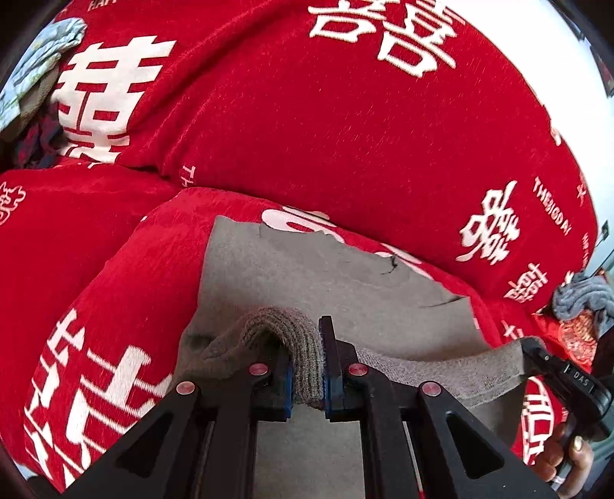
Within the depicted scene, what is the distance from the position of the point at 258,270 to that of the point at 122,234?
0.212 meters

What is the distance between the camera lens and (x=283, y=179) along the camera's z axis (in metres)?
0.351

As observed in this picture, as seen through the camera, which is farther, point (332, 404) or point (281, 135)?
point (281, 135)

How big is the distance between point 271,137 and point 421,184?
0.244m

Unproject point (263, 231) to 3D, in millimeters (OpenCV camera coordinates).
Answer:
(-61, -40, 309)

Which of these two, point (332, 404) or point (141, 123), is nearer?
point (332, 404)

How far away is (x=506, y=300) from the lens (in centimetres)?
52.6

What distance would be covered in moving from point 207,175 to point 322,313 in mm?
298

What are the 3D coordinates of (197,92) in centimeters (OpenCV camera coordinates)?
(-18.0, -27.3, 27.8)

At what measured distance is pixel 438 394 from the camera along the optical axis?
6.0 centimetres

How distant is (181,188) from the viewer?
394 mm

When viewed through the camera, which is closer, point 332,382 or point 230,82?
point 332,382

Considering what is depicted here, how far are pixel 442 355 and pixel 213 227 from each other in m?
0.340

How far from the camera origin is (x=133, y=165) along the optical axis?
0.315 meters

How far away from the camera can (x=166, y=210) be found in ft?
0.987

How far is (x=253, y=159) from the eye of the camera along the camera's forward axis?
0.330 m

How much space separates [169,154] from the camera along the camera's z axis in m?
0.328

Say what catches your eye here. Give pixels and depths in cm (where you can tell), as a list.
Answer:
- white wall [537,34]
- crumpled pale patterned cloth [34,65]
- grey-brown garment [307,276]: 28.5 cm
